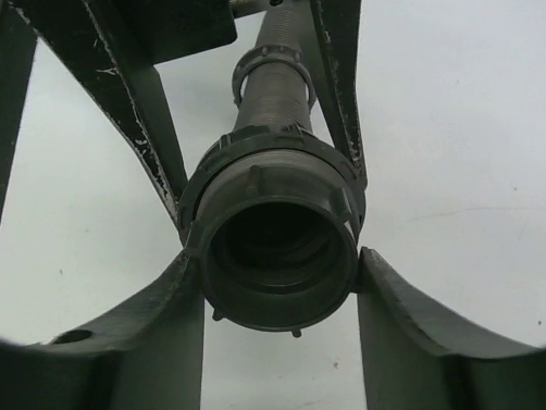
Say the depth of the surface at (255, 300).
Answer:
14.3 centimeters.
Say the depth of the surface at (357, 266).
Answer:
13.2 centimeters.
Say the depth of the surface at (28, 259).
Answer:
30.3 centimeters.
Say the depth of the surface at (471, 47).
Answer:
55.7 centimeters.
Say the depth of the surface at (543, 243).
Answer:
45.3 centimeters.
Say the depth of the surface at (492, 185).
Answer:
46.4 centimeters.
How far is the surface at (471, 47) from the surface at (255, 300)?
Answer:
55.3 centimeters.
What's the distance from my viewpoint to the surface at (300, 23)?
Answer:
16.1 centimeters.
